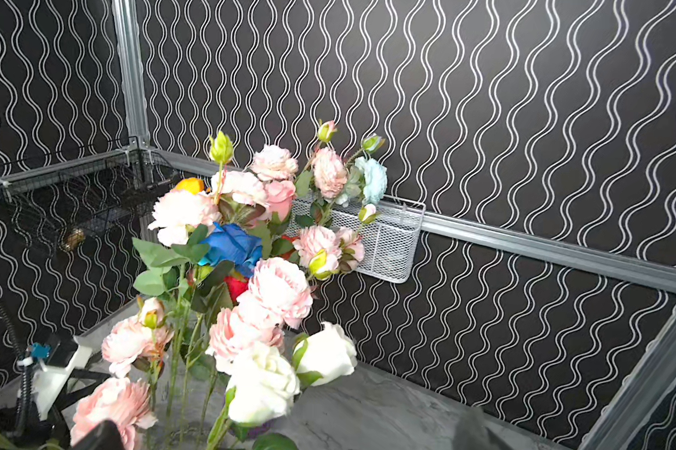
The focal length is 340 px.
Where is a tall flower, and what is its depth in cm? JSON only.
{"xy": [183, 208], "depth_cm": 34.8}
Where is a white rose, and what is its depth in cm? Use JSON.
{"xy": [264, 381], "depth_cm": 24.2}
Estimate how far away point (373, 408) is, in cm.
75.9
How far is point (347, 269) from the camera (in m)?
0.586
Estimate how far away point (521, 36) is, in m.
0.540
